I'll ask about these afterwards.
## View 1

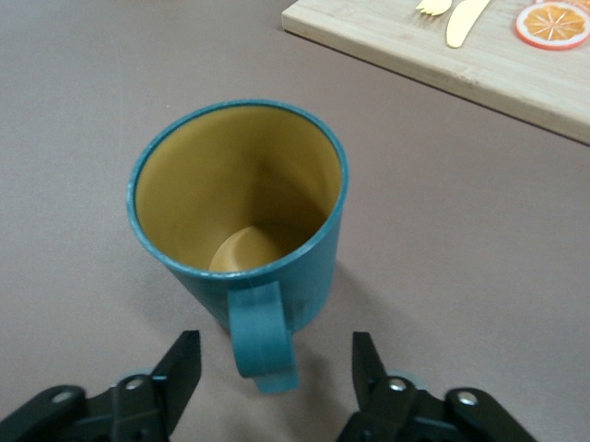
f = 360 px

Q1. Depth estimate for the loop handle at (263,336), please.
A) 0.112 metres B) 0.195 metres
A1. A

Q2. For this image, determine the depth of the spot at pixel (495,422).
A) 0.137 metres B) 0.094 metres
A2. B

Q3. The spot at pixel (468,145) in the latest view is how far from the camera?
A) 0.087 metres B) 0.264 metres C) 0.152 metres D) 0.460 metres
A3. B

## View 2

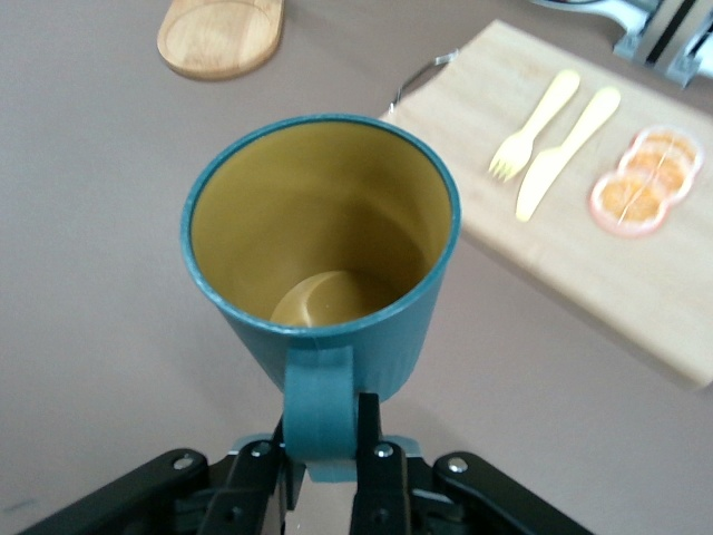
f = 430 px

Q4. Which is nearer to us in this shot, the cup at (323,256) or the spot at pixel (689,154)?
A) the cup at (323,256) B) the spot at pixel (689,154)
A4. A

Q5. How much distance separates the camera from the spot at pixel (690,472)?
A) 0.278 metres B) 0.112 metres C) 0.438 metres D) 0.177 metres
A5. A

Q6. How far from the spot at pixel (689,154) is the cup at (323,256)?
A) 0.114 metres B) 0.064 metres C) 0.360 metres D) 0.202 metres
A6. C

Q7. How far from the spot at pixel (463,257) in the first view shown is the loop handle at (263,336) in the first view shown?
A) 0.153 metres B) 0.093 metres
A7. A

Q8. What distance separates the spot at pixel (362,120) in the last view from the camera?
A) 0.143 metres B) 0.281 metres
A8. A

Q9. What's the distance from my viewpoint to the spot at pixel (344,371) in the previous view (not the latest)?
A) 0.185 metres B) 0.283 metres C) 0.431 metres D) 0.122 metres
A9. A

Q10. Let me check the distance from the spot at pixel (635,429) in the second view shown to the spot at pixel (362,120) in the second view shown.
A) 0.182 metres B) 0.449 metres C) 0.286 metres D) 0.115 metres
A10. C

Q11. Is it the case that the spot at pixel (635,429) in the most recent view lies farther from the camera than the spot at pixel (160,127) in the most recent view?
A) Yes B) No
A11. B

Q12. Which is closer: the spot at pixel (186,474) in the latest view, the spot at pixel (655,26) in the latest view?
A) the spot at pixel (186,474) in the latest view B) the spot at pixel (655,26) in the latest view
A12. A

